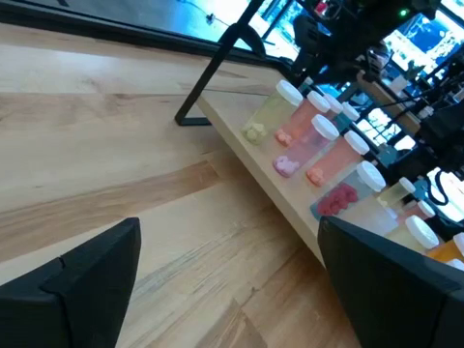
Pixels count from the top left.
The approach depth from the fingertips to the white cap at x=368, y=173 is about 142 millimetres.
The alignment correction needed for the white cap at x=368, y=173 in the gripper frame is 125 millimetres right and 28 millimetres down.
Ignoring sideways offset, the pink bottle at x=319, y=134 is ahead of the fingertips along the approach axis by 170 millimetres.
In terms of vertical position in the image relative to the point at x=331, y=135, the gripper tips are further down.
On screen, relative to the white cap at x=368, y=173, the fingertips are lower.
